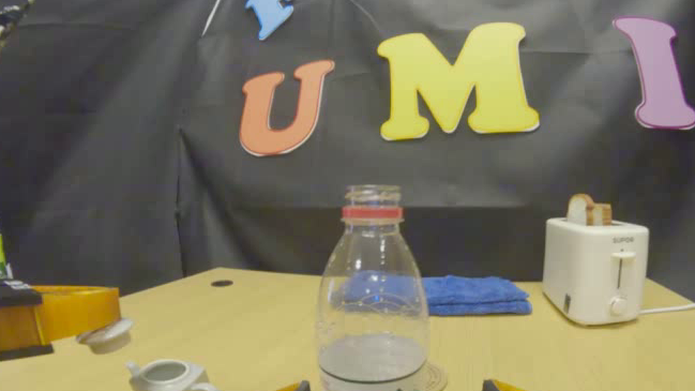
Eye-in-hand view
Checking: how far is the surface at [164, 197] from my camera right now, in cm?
108.9 cm
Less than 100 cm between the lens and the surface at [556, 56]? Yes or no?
yes
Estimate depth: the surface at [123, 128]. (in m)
0.928 m
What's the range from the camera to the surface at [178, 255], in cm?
111.4 cm
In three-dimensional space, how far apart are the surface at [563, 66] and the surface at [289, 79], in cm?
73.5 cm
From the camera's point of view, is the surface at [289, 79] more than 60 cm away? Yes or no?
yes
